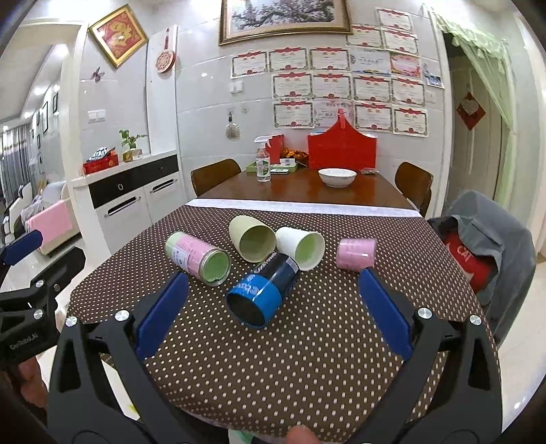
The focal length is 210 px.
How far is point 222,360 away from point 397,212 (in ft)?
2.044

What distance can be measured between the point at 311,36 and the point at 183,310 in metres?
1.613

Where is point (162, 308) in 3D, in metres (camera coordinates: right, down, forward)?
(-0.050, 0.044, 0.077)

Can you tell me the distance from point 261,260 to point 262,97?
128.0 cm

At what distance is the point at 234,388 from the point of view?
17.5 centimetres

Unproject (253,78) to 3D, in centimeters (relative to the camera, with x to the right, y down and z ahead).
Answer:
(-15.0, -94.6, 127.9)

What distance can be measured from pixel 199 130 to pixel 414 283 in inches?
66.20

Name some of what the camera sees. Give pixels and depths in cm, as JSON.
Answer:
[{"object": "polka-dot tablecloth", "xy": [307, 342], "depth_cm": 23.9}, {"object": "labelled green-and-pink cup", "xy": [196, 257], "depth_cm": 33.4}, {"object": "blue cup", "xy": [263, 290], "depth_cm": 25.7}, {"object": "white cup", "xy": [300, 247], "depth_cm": 39.6}, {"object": "pale green cup", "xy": [252, 237], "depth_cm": 42.8}, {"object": "small pink cup", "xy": [356, 254], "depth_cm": 33.8}]

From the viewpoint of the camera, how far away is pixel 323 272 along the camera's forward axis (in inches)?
14.73

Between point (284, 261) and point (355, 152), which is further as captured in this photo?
point (355, 152)

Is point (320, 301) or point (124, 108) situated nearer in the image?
point (320, 301)

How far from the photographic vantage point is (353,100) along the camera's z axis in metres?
1.187

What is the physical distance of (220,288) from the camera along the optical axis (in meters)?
0.346

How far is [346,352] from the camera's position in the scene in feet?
0.704

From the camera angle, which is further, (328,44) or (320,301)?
(328,44)

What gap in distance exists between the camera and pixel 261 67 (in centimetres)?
123.2

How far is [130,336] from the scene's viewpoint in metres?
0.056

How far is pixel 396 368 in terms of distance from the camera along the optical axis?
0.174 m
